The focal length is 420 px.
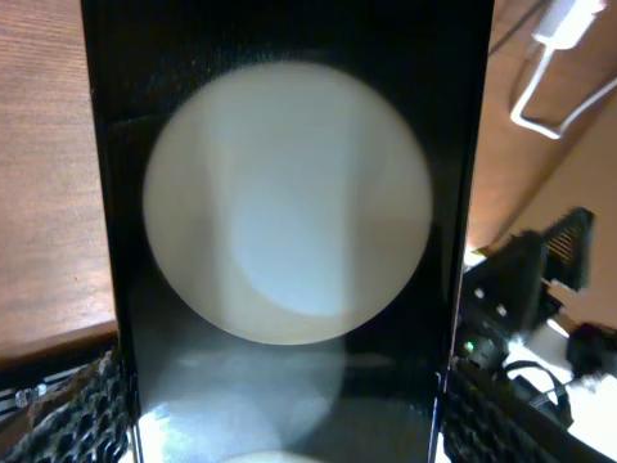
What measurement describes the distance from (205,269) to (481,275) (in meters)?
0.297

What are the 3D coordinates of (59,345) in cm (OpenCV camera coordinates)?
(-20.5, 9.4, 33.4)

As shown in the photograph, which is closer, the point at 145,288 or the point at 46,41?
the point at 145,288

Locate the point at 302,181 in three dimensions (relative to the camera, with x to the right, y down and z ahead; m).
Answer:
(-0.001, -0.009, 0.079)

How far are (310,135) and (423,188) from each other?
0.078 feet

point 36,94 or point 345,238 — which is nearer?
point 345,238

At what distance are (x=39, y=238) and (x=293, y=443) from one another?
0.235 metres

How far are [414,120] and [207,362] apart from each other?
0.217 ft

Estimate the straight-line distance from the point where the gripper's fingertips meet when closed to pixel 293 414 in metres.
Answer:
0.009

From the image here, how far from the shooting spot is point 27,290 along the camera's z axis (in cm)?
27.8

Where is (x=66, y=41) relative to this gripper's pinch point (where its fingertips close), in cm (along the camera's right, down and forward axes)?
(-11.3, -12.6, 10.2)

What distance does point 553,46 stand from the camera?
474 mm

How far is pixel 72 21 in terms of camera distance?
7.58 inches

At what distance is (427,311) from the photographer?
90mm

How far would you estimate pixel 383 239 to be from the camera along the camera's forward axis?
0.084 m

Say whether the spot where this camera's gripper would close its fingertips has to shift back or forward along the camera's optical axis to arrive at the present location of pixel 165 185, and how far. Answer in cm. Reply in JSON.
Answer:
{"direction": "back", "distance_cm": 1.7}

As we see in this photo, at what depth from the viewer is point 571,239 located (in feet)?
1.212

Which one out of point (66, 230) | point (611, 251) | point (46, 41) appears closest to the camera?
point (46, 41)

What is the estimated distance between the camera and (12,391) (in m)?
0.320

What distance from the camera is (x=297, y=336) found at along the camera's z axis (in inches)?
3.55

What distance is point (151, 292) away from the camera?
3.38 inches

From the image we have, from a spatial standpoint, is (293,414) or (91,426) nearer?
(91,426)

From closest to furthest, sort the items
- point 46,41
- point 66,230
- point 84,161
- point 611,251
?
point 46,41 < point 84,161 < point 66,230 < point 611,251

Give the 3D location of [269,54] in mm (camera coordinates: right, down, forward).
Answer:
(-7, -30, 72)

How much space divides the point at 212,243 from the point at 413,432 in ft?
0.218

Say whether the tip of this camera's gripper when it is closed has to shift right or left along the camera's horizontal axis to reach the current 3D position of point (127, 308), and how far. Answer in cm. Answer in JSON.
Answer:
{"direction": "left", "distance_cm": 3.4}

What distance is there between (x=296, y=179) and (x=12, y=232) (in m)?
0.242
